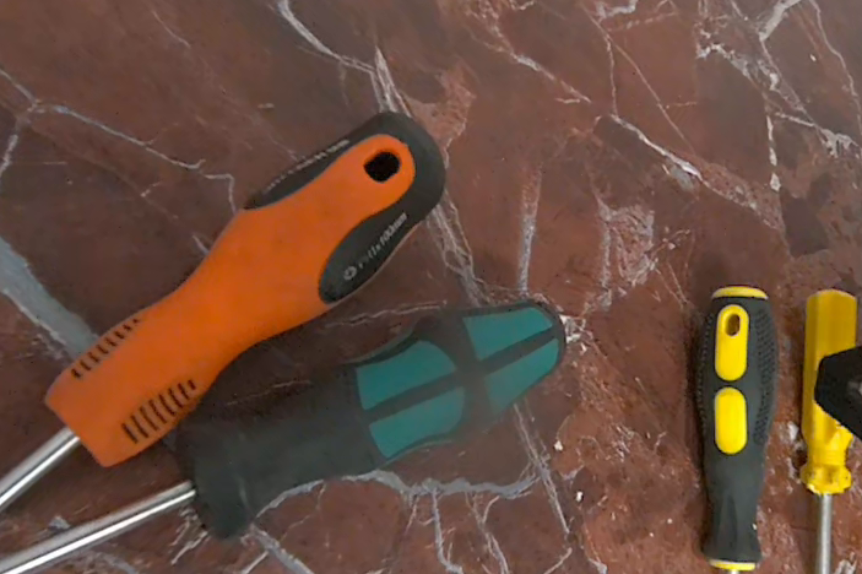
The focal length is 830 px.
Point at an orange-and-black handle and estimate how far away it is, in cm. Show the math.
Pixel: (315, 232)
Edges: (69, 429), (433, 142)
Span in pixels = √((433 − 69)² + (429 − 142)²) = 464 px
Actual span ≈ 9.6 cm
Depth = focal length × actual span / span in pixels = 830 × 9.6 / 464 = 17.2 cm
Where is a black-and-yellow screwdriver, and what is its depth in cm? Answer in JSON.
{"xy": [741, 334], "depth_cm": 26.2}
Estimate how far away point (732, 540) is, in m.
0.26
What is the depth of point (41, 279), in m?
0.18
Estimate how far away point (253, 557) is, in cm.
19.2
